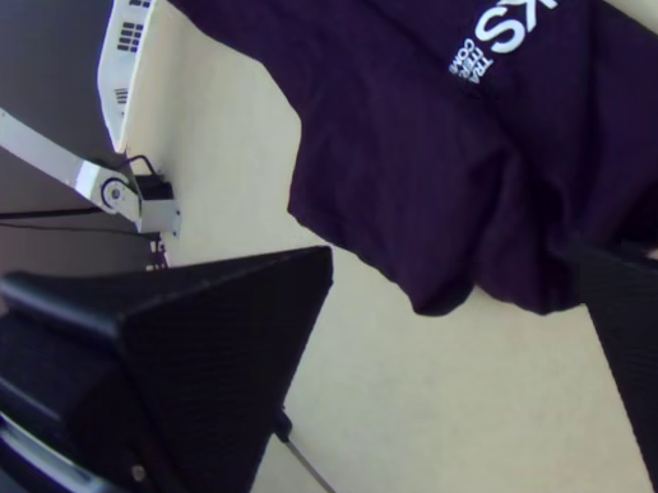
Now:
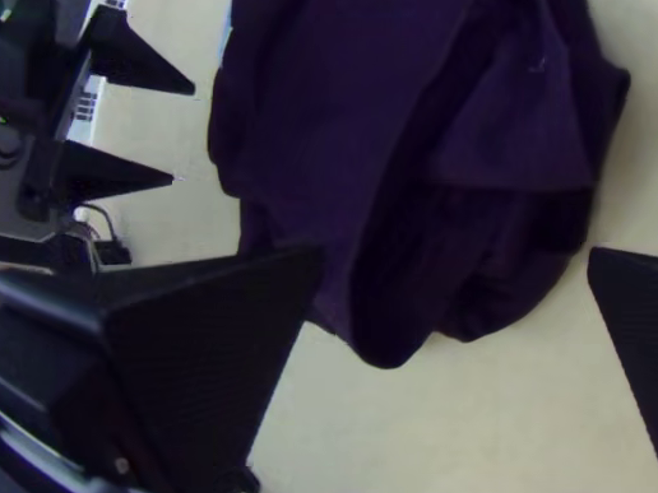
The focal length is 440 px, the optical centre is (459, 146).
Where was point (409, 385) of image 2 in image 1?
[463, 341]
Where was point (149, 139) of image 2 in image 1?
[201, 74]
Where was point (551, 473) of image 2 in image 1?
[586, 437]
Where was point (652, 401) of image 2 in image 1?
on the gripper
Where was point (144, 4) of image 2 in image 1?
out of view
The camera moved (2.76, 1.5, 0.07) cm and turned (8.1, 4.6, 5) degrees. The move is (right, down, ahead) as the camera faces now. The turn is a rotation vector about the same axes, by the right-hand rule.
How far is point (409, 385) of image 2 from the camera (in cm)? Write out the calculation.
Same point in image 1: (463, 341)
Lens distortion: too large to triangulate
Depth by eye ≈ 26.1 cm
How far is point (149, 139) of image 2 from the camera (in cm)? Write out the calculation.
Same point in image 1: (201, 74)
Lens distortion: too large to triangulate
Depth by eye ≈ 46.5 cm
